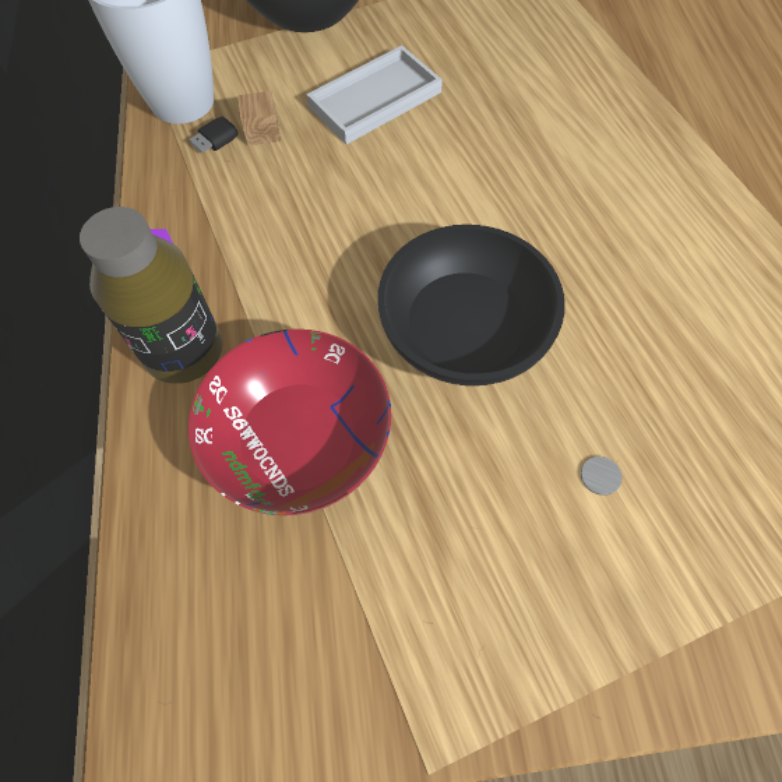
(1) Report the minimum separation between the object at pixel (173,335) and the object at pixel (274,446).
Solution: 1.8 centimeters
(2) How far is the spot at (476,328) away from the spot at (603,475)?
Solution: 10.7 centimeters
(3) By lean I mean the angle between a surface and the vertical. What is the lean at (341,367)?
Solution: 40 deg
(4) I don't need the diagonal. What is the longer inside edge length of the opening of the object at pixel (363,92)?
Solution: 7.9 centimeters
